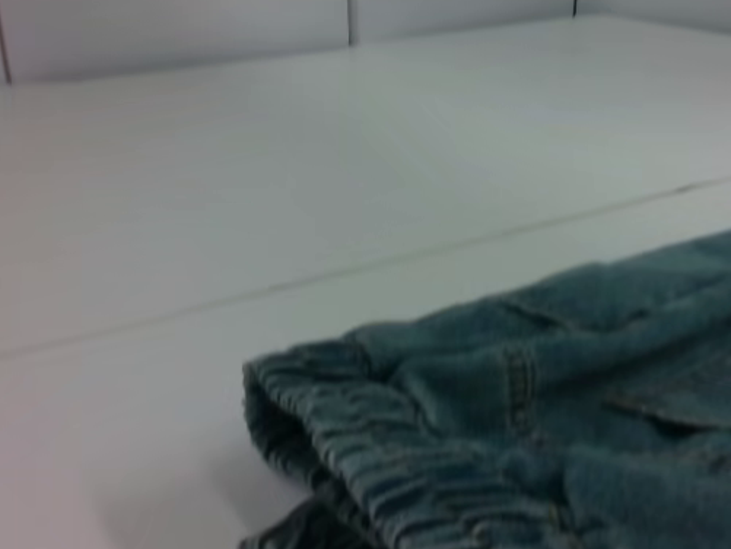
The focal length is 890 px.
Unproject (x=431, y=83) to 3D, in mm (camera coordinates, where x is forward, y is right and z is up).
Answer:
(869, 64, 187)

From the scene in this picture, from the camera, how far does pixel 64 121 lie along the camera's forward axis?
76.6 cm

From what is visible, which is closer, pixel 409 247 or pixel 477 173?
pixel 409 247

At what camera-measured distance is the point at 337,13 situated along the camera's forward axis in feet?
3.404

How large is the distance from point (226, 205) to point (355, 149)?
0.143 metres

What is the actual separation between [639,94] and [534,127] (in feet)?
0.489

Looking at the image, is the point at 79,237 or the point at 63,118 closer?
the point at 79,237

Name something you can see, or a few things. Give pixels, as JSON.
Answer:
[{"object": "waistband", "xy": [377, 463]}]

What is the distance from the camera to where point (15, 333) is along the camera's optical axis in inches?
15.91

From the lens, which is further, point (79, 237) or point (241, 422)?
point (79, 237)

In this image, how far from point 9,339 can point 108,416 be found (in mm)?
91

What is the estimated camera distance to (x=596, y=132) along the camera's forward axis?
69.3 centimetres

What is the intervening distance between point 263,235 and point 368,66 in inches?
19.44

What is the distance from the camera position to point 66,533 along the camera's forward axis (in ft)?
0.915

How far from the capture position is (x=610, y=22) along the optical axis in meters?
1.166

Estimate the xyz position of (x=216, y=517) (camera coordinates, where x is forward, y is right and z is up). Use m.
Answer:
(0.284, -0.047, -0.077)

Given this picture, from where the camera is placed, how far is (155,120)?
2.504 ft

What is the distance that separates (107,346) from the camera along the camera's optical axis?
39.0 cm
